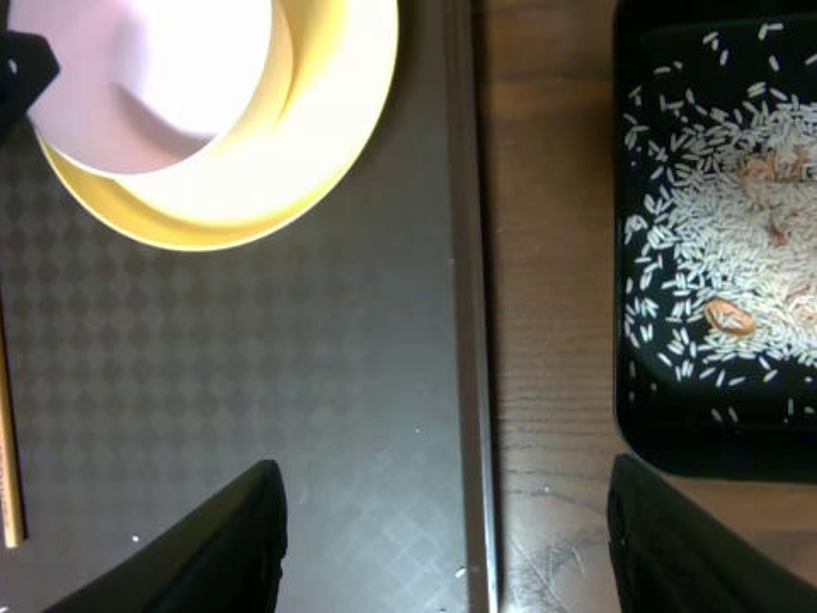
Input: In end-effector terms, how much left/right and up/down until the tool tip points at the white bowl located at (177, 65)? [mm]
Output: Move 126 millimeters to the left and 66 millimeters up to align with the white bowl located at (177, 65).
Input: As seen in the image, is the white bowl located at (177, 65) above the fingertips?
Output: Yes.
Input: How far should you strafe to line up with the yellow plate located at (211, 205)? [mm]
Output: About 109 millimeters to the left.
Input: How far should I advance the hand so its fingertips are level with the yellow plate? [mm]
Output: 188 millimeters.
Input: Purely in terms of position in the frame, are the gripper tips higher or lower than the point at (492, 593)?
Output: In the frame, the gripper tips appear higher than the point at (492, 593).
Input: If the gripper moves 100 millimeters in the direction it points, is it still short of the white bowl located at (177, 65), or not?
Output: Yes.
